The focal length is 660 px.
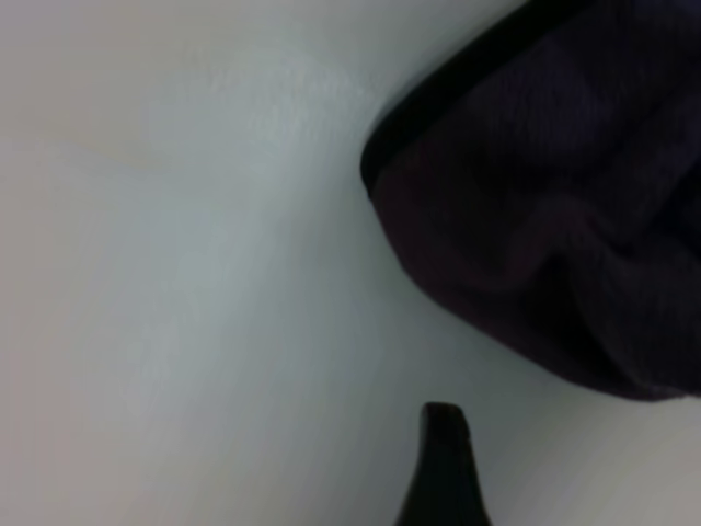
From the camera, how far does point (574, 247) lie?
0.18m

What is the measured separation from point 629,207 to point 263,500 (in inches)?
6.10

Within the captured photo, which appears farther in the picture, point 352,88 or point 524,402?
point 524,402

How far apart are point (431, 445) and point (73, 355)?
0.499 ft

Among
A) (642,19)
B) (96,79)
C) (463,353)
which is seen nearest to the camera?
(642,19)

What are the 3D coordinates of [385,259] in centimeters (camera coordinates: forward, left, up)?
(21.3, -1.3, 0.3)

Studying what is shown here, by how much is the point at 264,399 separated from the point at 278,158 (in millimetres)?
82

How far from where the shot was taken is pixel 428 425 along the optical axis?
113 millimetres

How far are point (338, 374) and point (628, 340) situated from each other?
3.56 inches

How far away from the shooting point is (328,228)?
0.21m

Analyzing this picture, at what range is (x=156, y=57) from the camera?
19.4cm

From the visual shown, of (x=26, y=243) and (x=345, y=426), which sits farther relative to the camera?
(x=345, y=426)

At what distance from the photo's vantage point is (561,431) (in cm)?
23.4

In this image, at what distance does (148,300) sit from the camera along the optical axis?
21.4cm

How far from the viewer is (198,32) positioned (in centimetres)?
19.2

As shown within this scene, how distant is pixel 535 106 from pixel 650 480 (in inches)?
5.81

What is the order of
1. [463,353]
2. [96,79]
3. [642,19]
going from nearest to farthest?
1. [642,19]
2. [96,79]
3. [463,353]

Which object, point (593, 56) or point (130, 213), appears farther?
point (130, 213)

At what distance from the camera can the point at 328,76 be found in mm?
197

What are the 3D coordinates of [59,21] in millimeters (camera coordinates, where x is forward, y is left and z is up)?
(190, 81, 70)

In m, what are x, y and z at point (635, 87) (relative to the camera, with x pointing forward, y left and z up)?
(0.175, -0.076, 0.047)

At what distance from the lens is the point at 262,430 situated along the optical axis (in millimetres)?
229

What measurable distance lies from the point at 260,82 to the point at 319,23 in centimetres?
2.4
